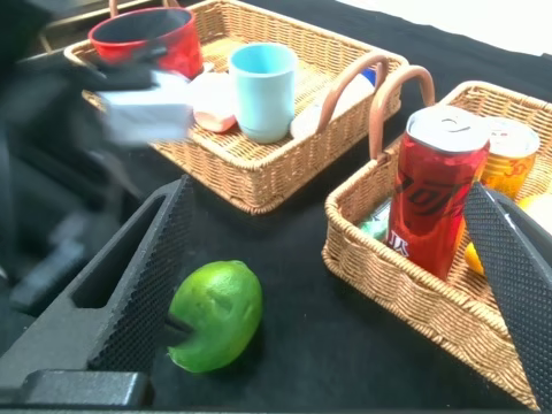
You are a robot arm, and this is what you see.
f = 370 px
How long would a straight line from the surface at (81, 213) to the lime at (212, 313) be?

I'd say 10.7 cm.

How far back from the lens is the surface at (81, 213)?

About 20.1 cm from the camera.

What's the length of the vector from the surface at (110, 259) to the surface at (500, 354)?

Around 26.1 cm, point to point.

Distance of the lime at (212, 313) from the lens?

Roughly 25.9 cm.

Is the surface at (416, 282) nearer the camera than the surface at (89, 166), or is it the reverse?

The surface at (89, 166) is in front.

